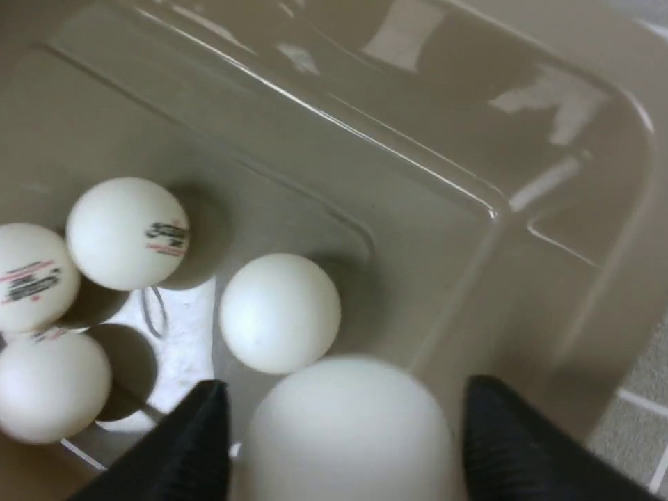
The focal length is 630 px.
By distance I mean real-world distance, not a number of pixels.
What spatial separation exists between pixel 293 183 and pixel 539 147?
0.090m

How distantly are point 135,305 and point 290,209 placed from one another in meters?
0.073

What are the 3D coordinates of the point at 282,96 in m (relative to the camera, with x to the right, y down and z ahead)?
(-0.020, -0.059, 0.244)

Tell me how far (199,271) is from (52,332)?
56 millimetres

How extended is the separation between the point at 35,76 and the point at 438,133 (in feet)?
0.566

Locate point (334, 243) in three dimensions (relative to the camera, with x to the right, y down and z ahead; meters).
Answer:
(0.000, -0.003, 0.235)

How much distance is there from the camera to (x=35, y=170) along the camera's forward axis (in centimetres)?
26.3

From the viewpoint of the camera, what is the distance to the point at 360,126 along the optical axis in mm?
238

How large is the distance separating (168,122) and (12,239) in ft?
0.243

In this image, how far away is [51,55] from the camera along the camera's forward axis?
0.880 ft

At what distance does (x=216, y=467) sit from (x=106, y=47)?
0.212m

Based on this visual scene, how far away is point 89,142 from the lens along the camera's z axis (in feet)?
0.852

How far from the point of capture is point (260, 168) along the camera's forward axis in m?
0.243

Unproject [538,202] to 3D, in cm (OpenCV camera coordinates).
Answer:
(6.9, -1.6, 21.5)

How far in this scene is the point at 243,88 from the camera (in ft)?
0.812

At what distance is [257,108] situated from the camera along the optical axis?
24.6cm

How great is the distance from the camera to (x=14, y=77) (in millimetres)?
270

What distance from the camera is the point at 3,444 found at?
0.239 meters
